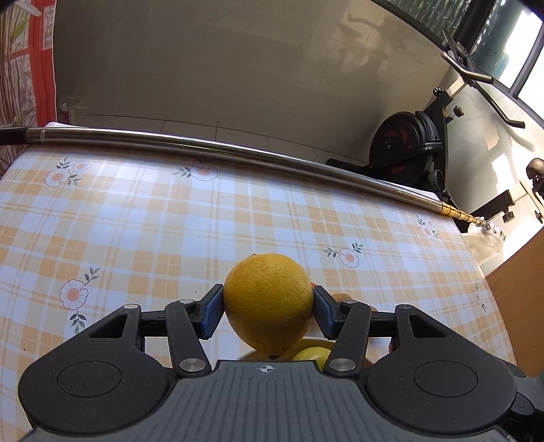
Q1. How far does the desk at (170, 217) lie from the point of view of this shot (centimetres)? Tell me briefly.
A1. It's 27.5 centimetres away.

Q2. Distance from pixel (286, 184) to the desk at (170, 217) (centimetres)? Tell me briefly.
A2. About 18.2 centimetres apart.

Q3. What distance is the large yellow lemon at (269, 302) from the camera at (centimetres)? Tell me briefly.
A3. It's about 11.4 centimetres away.

